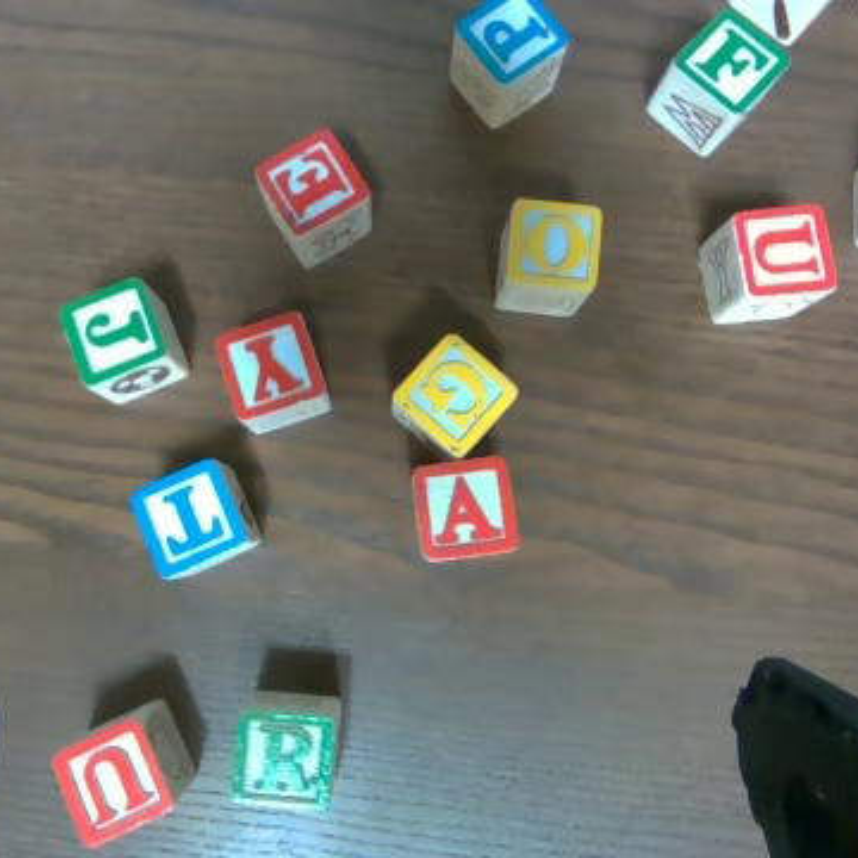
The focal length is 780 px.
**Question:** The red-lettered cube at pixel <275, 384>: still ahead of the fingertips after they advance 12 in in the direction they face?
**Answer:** No

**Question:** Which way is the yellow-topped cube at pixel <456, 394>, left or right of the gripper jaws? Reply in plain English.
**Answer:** Confirmed: right.

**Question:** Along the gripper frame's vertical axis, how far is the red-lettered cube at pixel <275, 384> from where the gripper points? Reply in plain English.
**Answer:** In gripper coordinates, the vertical correction needed to align with the red-lettered cube at pixel <275, 384> is 1.0 in down.

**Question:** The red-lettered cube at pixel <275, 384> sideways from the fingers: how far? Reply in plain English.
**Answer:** Looks like 1.0 in left.

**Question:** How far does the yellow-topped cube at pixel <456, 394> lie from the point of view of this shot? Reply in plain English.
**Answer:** I'd estimate 9.7 in.

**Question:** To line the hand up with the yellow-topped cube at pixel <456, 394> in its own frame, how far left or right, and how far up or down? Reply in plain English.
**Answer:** It's 1.2 in right and 1.0 in down in the gripper's frame.

